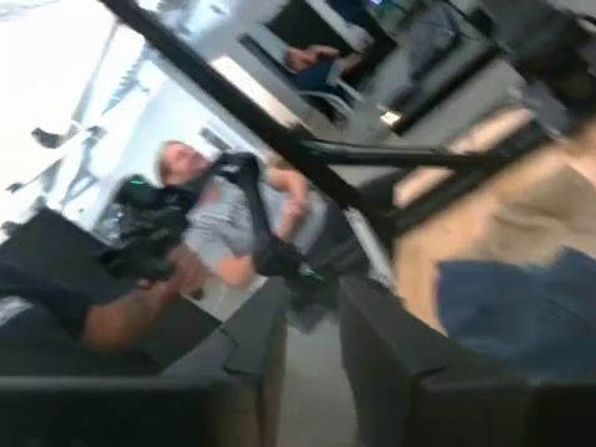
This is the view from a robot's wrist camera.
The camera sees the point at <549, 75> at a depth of 56.7 centimetres.
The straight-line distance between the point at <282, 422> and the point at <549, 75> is 207.9 centimetres.
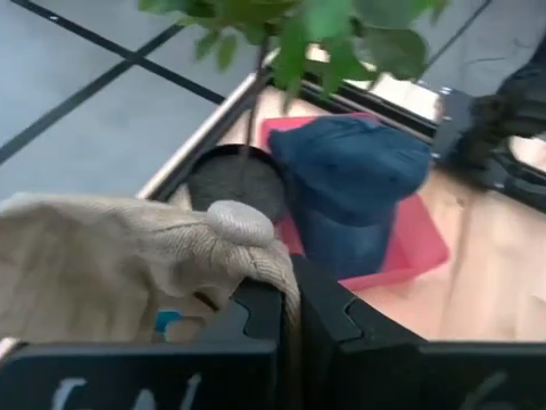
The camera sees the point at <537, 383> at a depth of 3.6 centimetres.
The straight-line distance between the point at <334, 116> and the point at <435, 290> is 26.8 centimetres.
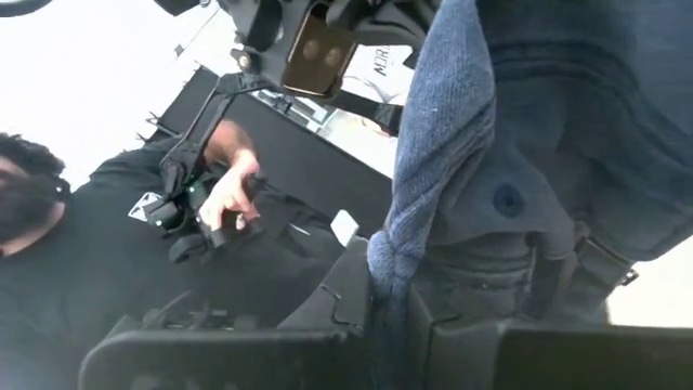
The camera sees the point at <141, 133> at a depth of 202.0 centimetres.
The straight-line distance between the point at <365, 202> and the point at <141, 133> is 144.2 centimetres.
